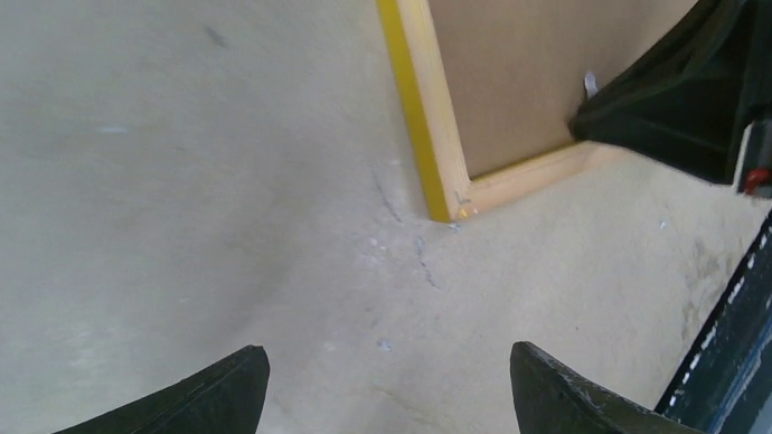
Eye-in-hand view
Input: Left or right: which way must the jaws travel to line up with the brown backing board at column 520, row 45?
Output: Right
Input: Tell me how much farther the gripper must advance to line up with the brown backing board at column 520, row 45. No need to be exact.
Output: ~7 in
